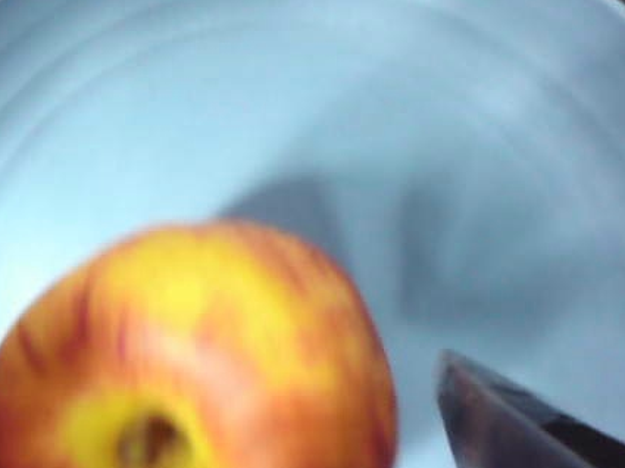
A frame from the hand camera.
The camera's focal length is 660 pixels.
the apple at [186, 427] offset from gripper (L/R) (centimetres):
0.6 to the left
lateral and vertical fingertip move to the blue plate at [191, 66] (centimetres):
0.9 to the left, 5.5 up
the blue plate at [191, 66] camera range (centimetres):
15.3
